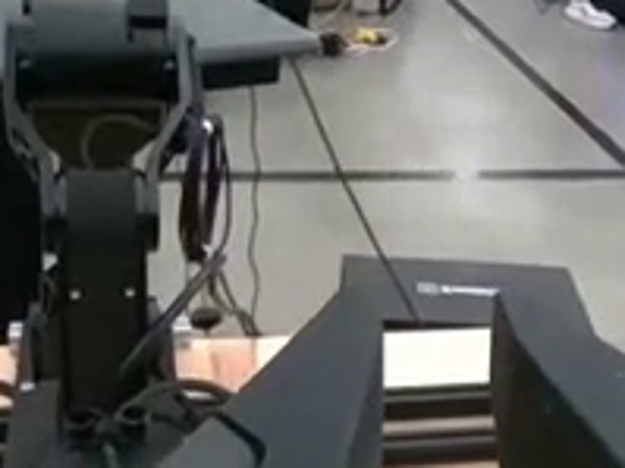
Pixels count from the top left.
| nearer to lens (the spot at pixel [227, 460] / the spot at pixel [340, 51]) | The spot at pixel [227, 460] |
| closer to viewer the spot at pixel [381, 20] vs the spot at pixel [403, 431] | The spot at pixel [403, 431] |
| proximity winner the spot at pixel [485, 315] vs the spot at pixel [488, 120] | The spot at pixel [485, 315] |
| the spot at pixel [394, 92] distance to camera | 13.0 feet |
| the spot at pixel [227, 460] to the spot at pixel [340, 51] straight line | 14.2 feet |
